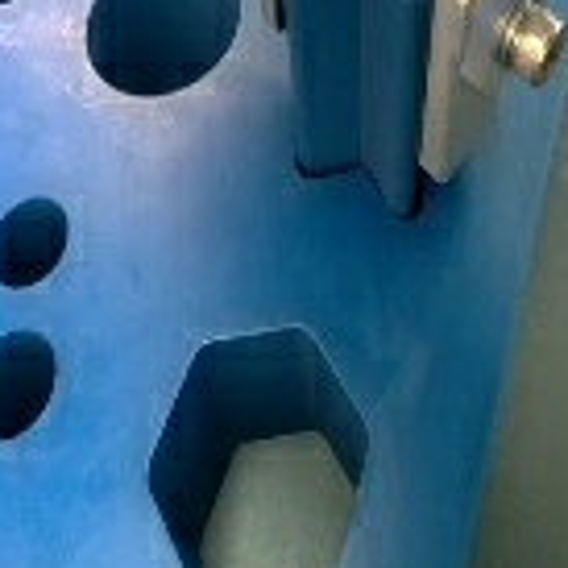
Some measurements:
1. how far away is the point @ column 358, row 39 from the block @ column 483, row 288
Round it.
5 cm.
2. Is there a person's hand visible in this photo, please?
No, there isn't.
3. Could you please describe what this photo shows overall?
The photo is a close, slightly blurry view of a blue board with several openings cut through it, some rounded and one with straight sides. A blue part stands in or against the board near the top, beside a pale piece with a metal fastener. A plain greyish surface is visible past the board's edge.
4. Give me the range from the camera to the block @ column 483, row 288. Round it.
14 cm.
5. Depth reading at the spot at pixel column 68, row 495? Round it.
13 cm.
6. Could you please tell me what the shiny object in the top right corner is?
It is a metal screw or bolt head.
